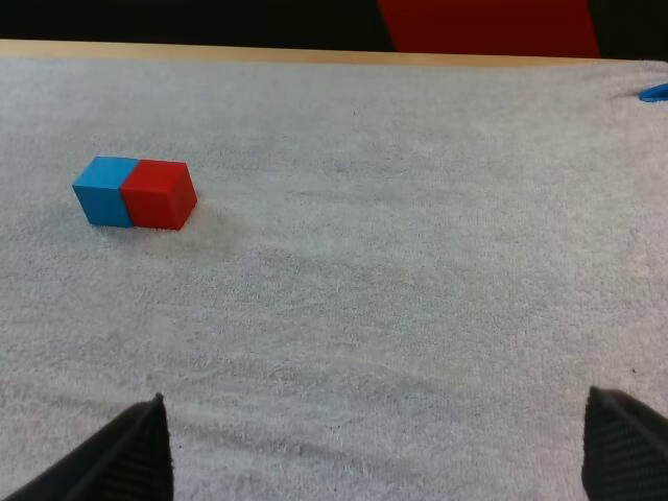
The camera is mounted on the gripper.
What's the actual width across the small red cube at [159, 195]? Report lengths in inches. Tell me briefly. The small red cube at [159, 195] is approximately 2.2 inches in width.
